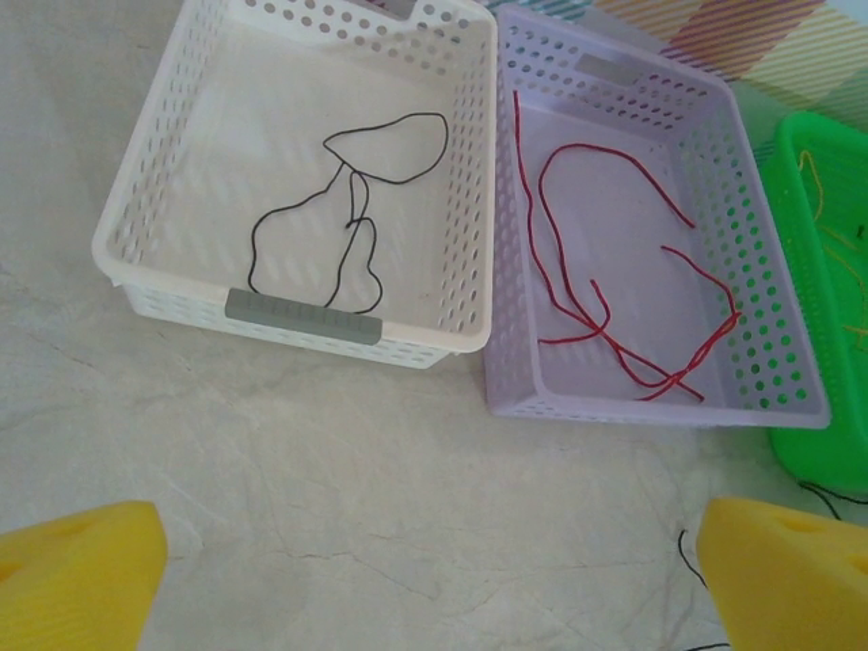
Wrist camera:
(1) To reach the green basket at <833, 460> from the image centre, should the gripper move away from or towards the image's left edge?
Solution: Away from.
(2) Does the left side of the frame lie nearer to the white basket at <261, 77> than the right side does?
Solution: Yes.
